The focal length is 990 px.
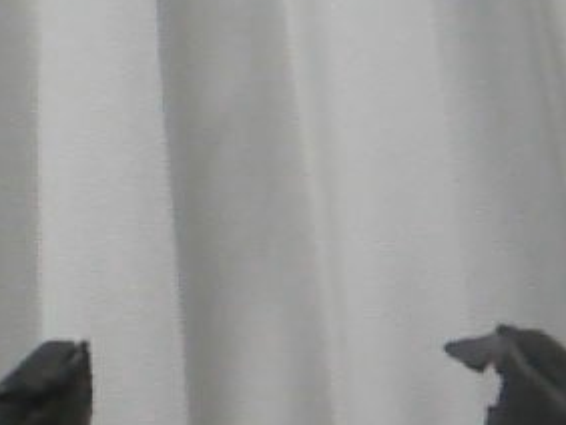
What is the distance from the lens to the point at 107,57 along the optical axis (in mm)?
633

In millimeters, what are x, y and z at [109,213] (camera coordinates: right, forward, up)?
(-111, 635, -1)

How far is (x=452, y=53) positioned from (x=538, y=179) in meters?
0.099

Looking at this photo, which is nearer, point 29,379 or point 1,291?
point 29,379

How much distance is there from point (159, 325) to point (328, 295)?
0.111 m

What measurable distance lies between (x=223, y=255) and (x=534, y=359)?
0.546 m

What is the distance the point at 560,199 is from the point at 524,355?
56.0 centimetres

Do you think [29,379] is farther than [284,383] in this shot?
No

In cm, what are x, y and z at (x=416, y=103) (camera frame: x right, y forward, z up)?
(8.7, 64.1, 7.1)

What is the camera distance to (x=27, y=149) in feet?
2.135

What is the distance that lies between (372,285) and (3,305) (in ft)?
0.776

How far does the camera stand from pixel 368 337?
0.636 m

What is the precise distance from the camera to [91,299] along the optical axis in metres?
0.633

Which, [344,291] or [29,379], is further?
[344,291]

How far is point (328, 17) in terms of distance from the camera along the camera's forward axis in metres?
0.640

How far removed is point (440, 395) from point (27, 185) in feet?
0.983

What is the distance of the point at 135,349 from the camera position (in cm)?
63.0

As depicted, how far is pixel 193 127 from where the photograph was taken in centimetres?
64.5

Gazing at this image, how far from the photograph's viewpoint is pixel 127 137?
633mm

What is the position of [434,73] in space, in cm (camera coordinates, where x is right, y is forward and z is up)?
(9.8, 63.8, 9.1)

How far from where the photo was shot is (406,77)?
640mm
